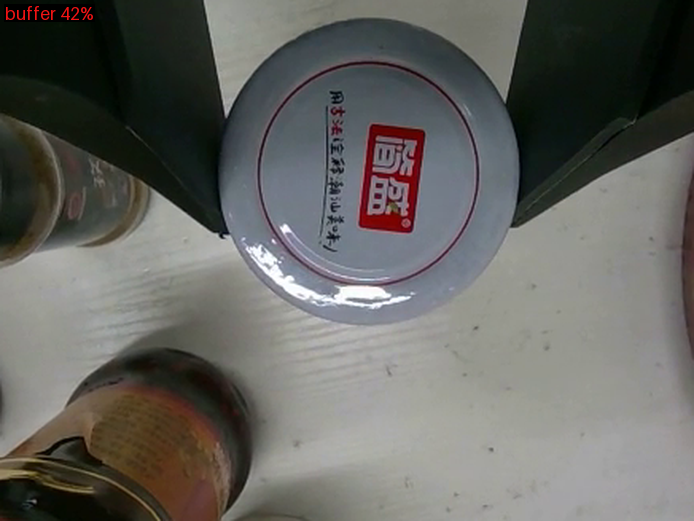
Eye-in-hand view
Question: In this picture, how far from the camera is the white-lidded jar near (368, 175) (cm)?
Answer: 11.8cm

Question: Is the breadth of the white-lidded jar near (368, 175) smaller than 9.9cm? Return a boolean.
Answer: true

